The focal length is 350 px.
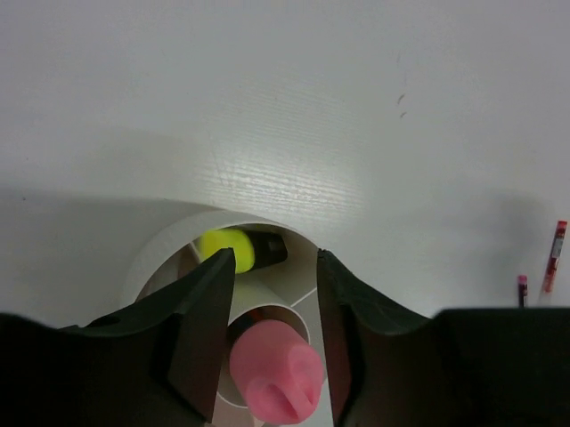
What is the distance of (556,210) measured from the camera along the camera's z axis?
524 mm

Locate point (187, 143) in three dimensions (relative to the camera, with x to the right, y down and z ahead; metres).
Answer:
(-0.080, -0.056, 0.278)

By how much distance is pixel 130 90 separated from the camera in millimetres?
255

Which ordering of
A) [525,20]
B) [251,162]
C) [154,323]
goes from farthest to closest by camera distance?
[525,20], [251,162], [154,323]

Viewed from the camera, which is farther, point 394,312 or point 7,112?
point 7,112

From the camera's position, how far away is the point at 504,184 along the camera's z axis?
0.461 m

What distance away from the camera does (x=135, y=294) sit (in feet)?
0.615

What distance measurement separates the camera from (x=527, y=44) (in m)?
0.446

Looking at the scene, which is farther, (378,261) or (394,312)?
(378,261)

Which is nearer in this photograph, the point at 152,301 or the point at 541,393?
the point at 541,393

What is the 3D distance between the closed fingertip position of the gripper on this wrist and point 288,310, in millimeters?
65

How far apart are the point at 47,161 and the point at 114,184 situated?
0.044m

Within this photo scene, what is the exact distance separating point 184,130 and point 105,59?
0.072 m

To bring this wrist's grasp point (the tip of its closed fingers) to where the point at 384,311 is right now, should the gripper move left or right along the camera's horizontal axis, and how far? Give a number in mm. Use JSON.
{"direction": "right", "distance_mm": 29}

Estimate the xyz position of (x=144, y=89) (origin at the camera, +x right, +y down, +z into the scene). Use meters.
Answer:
(-0.107, -0.093, 0.259)

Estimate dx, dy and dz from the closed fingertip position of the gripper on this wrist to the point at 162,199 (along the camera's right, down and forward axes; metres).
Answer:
(-0.092, -0.030, 0.125)

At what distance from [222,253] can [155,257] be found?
0.088m

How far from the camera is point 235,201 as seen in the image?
0.301 metres

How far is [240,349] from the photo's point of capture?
177mm

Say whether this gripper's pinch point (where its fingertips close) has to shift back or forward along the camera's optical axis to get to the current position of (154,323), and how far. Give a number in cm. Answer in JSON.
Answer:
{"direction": "back", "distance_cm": 7.8}

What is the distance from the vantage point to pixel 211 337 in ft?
0.332

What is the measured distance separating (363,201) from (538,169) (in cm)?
31.0

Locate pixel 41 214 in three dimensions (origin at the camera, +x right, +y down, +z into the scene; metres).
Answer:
(-0.172, 0.001, 0.240)

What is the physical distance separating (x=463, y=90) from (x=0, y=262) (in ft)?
1.542

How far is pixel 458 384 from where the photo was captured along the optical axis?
3.1cm

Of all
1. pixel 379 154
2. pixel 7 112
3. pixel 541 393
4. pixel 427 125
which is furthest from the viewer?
pixel 427 125

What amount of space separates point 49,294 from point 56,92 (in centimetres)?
14.2
